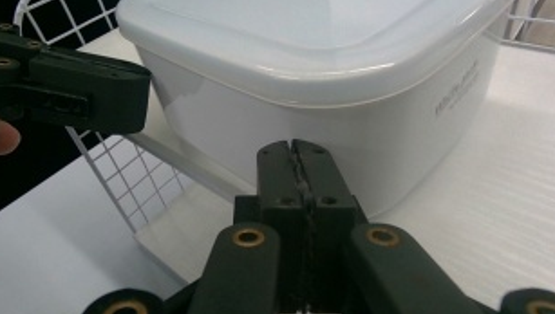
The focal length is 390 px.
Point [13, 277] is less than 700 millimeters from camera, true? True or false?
True.
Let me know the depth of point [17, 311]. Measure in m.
0.359 meters.
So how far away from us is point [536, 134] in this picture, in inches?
6.3 inches.
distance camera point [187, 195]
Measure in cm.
41.6 centimeters.
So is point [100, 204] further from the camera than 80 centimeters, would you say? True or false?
False.
